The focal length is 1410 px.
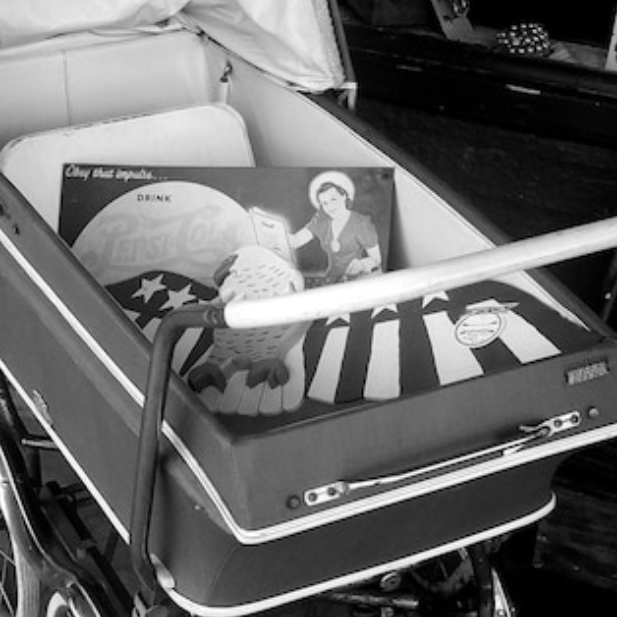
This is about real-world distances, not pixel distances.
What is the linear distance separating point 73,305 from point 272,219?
61cm

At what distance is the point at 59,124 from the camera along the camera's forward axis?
298cm

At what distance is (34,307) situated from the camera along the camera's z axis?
2.28 meters

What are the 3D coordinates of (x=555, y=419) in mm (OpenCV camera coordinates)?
(356, 161, 2047)

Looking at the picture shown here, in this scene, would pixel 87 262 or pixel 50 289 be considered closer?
pixel 50 289

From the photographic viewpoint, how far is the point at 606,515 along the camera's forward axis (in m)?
2.45

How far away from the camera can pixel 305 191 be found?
264cm

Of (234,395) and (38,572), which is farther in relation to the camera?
(38,572)

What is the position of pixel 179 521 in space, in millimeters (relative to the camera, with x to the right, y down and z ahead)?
(-187, 309, 2039)

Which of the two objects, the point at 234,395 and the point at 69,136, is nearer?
the point at 234,395

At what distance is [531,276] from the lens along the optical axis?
2.31 meters

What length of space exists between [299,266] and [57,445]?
1.88ft

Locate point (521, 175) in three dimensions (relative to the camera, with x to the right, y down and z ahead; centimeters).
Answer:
(49, -31, 329)

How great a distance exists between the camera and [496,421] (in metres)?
2.00

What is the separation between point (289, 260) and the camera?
2.67m

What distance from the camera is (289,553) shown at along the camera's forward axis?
6.64 ft

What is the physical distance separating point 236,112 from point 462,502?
1.14 metres

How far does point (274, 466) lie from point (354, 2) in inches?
71.0

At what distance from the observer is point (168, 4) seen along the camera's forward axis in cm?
296

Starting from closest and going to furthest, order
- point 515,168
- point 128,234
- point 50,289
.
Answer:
point 50,289
point 128,234
point 515,168

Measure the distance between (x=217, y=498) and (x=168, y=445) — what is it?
127 millimetres

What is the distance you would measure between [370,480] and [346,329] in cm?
53

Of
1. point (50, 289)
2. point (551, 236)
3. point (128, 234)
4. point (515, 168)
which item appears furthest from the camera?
point (515, 168)
